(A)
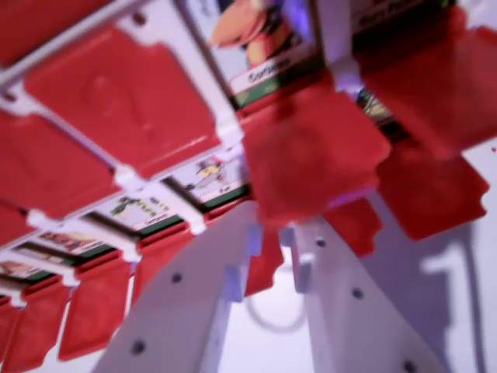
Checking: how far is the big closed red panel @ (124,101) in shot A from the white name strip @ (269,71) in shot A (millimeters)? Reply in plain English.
Close to 35 mm.
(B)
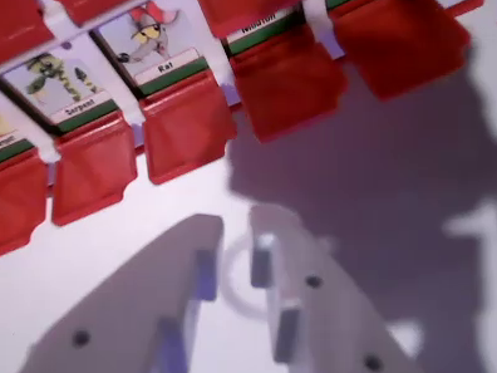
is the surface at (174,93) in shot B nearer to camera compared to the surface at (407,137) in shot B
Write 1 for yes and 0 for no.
1
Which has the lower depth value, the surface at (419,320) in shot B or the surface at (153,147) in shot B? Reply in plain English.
The surface at (153,147) in shot B.
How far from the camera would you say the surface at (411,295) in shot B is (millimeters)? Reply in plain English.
About 172 mm from the camera.
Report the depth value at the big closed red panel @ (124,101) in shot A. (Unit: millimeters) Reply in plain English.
The depth is 58 mm.
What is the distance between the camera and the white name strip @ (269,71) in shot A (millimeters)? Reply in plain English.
68 mm or so.
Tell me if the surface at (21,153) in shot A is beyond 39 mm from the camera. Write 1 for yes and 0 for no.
1
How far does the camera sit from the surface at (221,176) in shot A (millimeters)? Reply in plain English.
Looks like 97 mm.
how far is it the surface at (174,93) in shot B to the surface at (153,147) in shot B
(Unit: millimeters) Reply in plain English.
Close to 20 mm.
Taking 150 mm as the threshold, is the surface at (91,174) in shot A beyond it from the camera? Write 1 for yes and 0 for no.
0
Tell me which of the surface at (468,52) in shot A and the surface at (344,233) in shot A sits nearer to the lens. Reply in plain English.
the surface at (468,52) in shot A
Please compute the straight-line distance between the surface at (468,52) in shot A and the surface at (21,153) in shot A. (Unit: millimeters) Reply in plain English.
Just about 99 mm.
